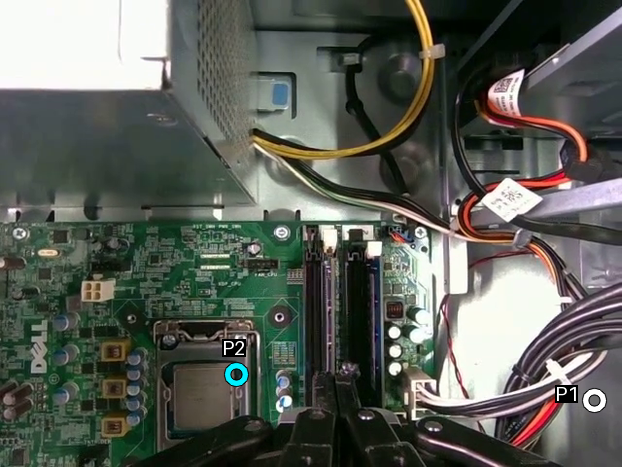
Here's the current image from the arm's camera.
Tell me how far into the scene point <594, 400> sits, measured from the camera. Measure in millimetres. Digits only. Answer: 221
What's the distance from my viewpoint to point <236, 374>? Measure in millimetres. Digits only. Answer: 192
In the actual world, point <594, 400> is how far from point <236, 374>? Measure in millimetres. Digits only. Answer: 206
